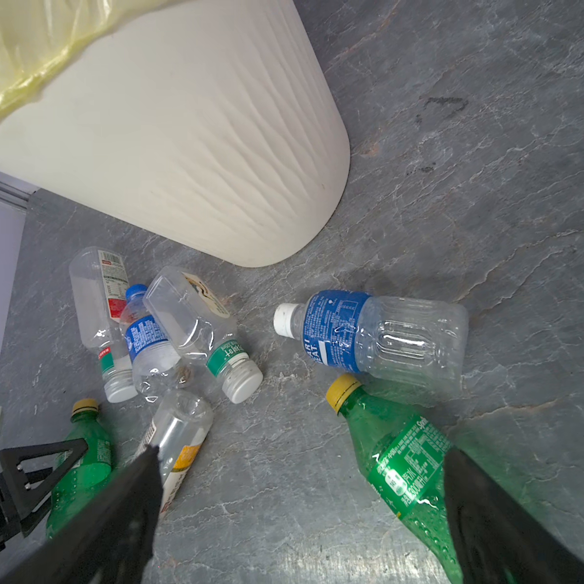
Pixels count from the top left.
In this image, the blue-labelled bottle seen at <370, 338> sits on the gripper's right.
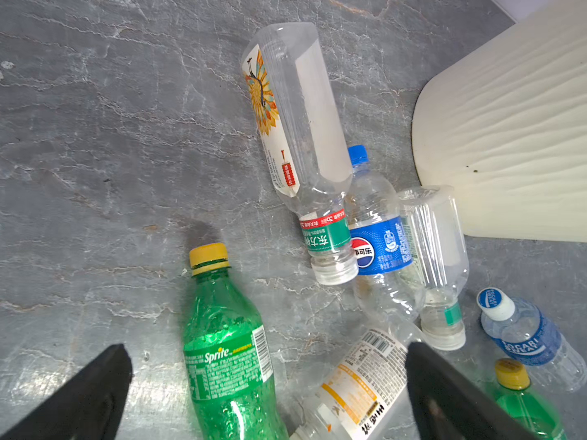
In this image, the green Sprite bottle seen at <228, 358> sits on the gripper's left.
